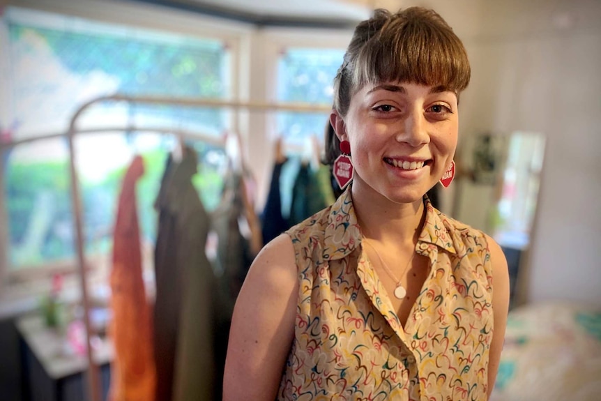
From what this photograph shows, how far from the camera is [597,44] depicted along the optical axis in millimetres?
946

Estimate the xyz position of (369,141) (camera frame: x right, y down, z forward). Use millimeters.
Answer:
(67, -57, 394)

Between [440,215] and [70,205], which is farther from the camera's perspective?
[70,205]

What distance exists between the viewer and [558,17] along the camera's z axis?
0.98m

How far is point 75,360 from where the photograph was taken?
1.30m

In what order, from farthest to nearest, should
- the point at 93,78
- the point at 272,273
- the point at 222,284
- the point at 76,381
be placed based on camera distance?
the point at 93,78, the point at 76,381, the point at 222,284, the point at 272,273

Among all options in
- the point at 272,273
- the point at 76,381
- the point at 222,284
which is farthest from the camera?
the point at 76,381

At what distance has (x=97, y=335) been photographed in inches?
58.2

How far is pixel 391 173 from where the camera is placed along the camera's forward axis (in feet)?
1.29

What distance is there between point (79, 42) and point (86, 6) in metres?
0.13

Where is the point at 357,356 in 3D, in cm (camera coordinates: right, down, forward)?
(6, 17, 44)

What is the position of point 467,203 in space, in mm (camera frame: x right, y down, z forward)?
(369, 8, 896)

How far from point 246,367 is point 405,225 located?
0.79 feet

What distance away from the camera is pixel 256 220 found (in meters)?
1.02

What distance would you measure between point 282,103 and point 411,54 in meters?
0.69

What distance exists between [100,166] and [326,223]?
134cm

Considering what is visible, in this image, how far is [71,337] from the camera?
1401 mm

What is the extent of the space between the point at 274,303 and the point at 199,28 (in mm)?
1490

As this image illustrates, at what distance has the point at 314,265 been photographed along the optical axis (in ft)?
1.55

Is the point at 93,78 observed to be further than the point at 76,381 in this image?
Yes

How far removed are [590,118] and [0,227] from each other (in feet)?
6.19

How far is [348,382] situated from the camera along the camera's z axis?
0.44 meters

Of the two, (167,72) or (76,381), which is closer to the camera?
(76,381)
